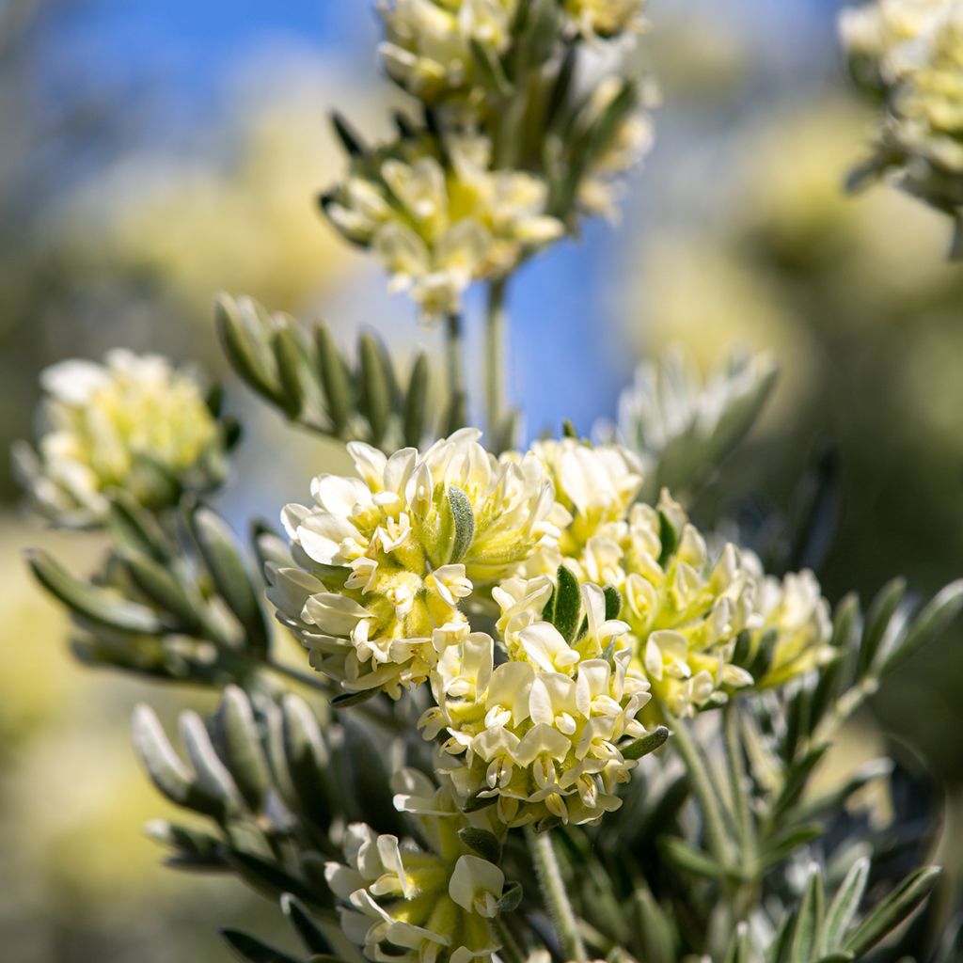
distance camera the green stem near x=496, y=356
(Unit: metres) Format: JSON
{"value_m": 0.201}

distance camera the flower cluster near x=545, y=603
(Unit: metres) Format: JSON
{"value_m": 0.149}

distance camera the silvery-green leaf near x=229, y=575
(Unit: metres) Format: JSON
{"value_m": 0.193}

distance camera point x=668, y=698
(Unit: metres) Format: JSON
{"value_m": 0.157}

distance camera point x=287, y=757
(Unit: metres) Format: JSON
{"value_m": 0.180}

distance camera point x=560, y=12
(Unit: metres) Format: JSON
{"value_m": 0.190}

